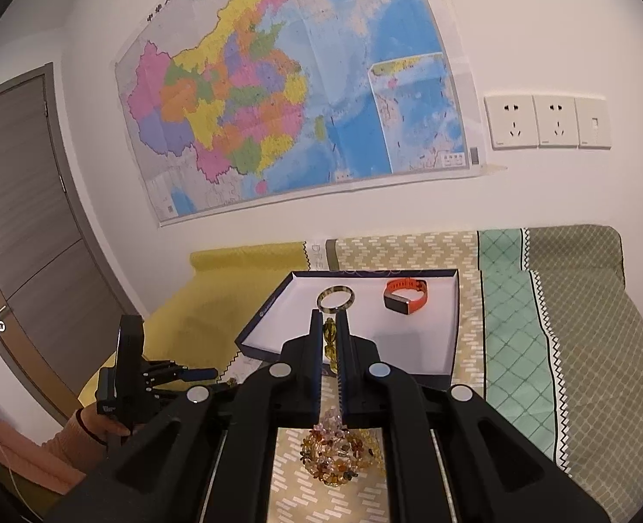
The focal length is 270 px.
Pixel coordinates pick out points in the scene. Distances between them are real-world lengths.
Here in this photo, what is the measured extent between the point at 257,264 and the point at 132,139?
619 millimetres

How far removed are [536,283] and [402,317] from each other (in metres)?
0.215

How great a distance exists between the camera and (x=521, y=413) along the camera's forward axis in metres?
0.175

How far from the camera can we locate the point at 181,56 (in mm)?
425

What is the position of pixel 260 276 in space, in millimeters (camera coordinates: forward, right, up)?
(594, -140, -35)

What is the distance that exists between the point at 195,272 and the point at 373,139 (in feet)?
2.127

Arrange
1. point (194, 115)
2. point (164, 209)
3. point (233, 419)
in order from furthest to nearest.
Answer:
point (164, 209), point (194, 115), point (233, 419)

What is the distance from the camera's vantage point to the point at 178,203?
70.2cm

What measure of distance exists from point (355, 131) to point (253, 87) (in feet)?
0.729

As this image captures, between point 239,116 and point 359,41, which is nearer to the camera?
point 359,41

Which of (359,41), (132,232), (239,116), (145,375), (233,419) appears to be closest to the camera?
(233,419)

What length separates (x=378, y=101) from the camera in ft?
1.202

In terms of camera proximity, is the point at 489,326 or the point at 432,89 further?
the point at 432,89

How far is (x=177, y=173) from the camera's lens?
2.090 feet

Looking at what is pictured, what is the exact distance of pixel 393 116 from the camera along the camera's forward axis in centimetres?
37.2

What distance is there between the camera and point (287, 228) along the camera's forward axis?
1.906 feet

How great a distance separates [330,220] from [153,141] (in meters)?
0.586

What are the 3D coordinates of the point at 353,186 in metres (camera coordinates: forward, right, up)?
(0.469, 0.057, 0.137)

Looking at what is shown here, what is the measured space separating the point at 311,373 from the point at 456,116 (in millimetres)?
418

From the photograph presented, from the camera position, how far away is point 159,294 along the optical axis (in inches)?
44.70

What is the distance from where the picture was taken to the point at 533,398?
17.9cm

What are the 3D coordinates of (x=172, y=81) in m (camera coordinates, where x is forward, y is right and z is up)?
(0.472, -0.375, 0.443)

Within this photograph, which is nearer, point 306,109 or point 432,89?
point 432,89
